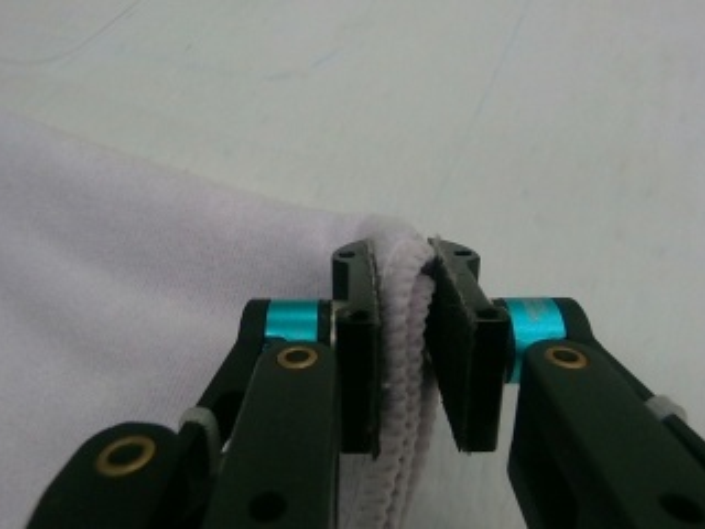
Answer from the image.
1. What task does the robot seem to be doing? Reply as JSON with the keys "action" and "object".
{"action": "grasping the edge", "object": "cloth"}
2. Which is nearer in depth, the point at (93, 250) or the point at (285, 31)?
It looks like the point at (93, 250) is nearer.
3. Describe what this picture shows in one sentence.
A black gripper with bright blue cylindrical parts has its two jaws around the stitched edge of a pale lavender cloth lying on a whitish surface with faint marks.
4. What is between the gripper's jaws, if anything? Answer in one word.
Cloth
